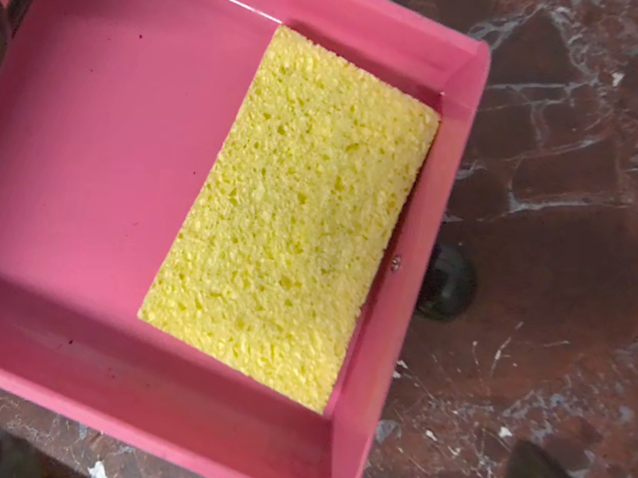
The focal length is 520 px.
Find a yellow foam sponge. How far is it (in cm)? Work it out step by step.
Pixel: (260, 289)
Edge pixels: (228, 365), (370, 75)
Span in the image = √((370 - 228)² + (365 - 75)²) = 323 px
Actual span ≈ 12.0 cm
Depth = focal length × actual span / span in the image = 520 × 12.0 / 323 = 19.3 cm
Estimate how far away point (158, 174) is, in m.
0.214
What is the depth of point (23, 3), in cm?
17.1
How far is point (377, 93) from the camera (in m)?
0.212
